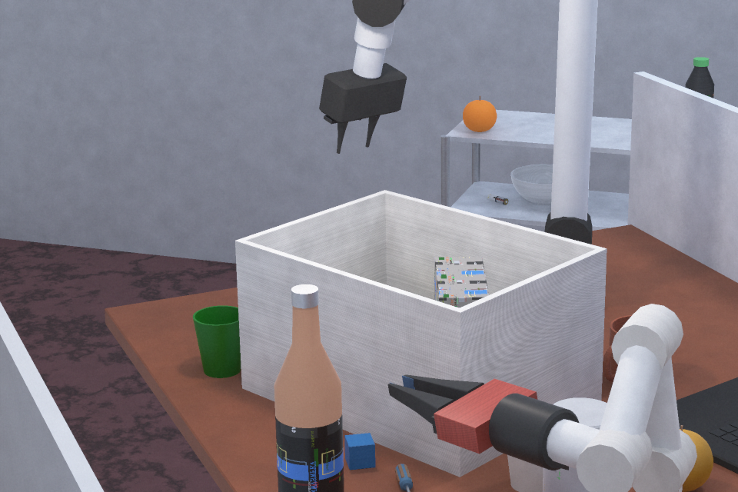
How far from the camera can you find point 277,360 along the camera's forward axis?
2.155 metres

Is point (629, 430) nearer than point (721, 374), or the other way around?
point (629, 430)

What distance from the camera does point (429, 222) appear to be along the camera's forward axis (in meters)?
2.297

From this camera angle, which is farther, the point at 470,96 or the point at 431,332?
the point at 470,96

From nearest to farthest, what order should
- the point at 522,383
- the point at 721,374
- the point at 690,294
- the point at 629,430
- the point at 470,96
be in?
the point at 629,430
the point at 522,383
the point at 721,374
the point at 690,294
the point at 470,96

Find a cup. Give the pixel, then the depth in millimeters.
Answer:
(218, 340), 2232 millimeters

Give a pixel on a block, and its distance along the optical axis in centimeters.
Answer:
[360,451], 198.1 centimeters

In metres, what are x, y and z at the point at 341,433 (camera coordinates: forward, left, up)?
(1.797, 0.031, -0.212)

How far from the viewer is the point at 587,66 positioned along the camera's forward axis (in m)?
2.337

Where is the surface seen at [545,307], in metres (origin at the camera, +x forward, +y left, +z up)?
(2.022, -0.225, -0.079)

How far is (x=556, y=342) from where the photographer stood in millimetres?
2059

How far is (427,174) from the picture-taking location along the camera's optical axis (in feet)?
15.478

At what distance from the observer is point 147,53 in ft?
16.072

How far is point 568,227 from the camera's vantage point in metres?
2.404

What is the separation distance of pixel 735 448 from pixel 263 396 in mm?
642

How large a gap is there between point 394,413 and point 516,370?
16.4cm

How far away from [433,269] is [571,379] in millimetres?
310

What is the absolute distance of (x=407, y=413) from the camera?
6.571ft

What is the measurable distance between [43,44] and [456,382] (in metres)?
3.543
